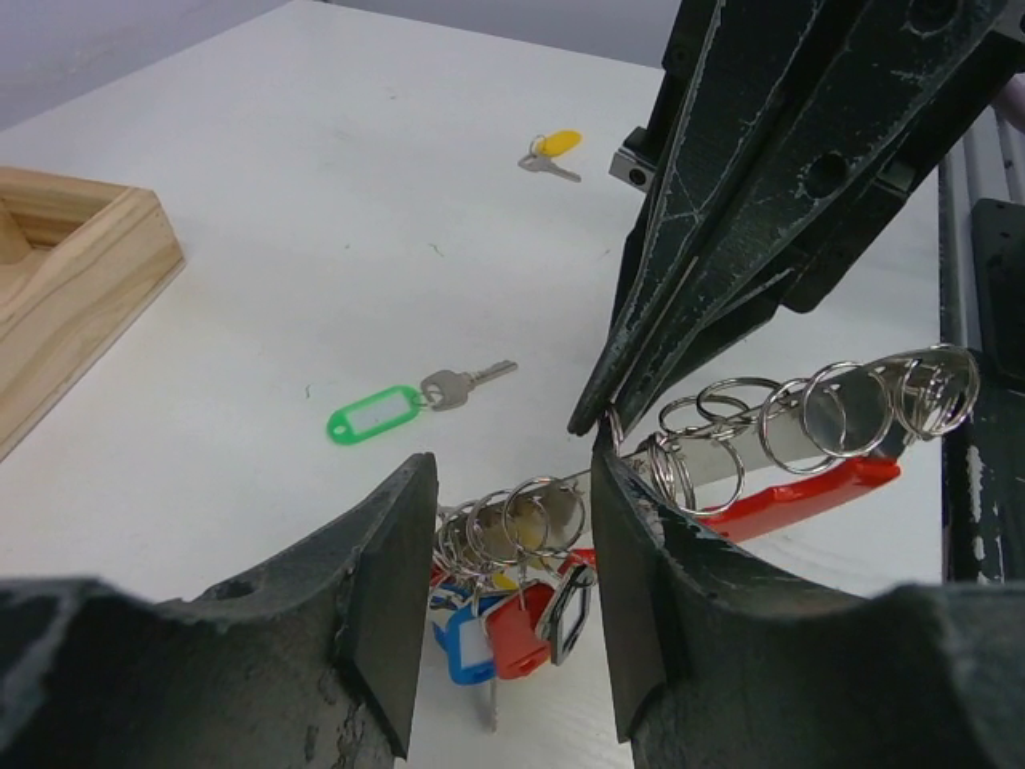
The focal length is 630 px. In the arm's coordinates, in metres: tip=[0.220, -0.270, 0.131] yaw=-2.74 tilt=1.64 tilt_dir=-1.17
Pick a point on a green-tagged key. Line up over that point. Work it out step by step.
Green-tagged key: pixel (393, 407)
Spot straight below the gripper: (512, 518)
Gap right in the image ≈ -0.061 m
Gap up in the image ≈ 0.122 m
Image right, in the arm's axes = (cos(yaw), sin(yaw)) = (cos(-2.74), sin(-2.74)) = (-0.920, -0.391)
Image up, in the arm's axes = (-sin(yaw), cos(yaw)) = (0.391, -0.920)
Move = gap right × image right + gap up × image up = -0.061 × (-0.920, -0.391) + 0.122 × (0.391, -0.920) = (0.104, -0.088) m
New position = tip + move = (0.220, -0.270) + (0.104, -0.088) = (0.324, -0.358) m
Length of the move = √(0.104² + (-0.088)²) = 0.136 m
Already lined up (within 0.02 m)? 0.136 ≥ 0.02, so no
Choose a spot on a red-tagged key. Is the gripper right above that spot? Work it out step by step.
Red-tagged key: pixel (521, 652)
Spot straight below the gripper: (512, 518)
Gap right in the image ≈ 0.003 m
Gap up in the image ≈ -0.022 m
Image right, in the arm's axes = (cos(yaw), sin(yaw)) = (cos(-2.74), sin(-2.74)) = (-0.920, -0.391)
Image up, in the arm's axes = (-sin(yaw), cos(yaw)) = (0.391, -0.920)
Move = gap right × image right + gap up × image up = 0.003 × (-0.920, -0.391) + (-0.022) × (0.391, -0.920) = (-0.011, 0.019) m
New position = tip + move = (0.220, -0.270) + (-0.011, 0.019) = (0.209, -0.251) m
Length of the move = √((-0.011)² + 0.019²) = 0.022 m
Lined up (within 0.02 m)? 0.022 ≥ 0.02, so no
